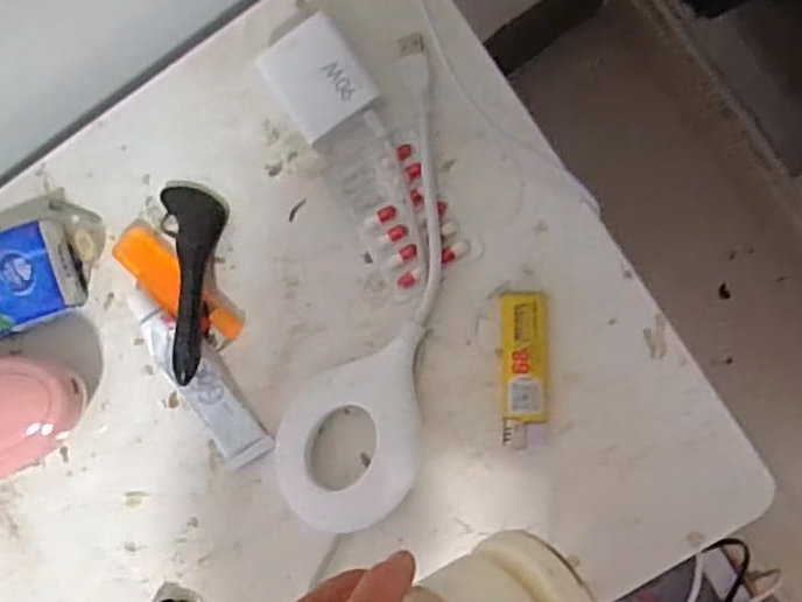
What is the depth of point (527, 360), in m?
0.402
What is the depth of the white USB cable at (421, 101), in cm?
41.7
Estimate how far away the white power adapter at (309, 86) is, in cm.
41.6
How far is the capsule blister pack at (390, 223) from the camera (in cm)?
42.2
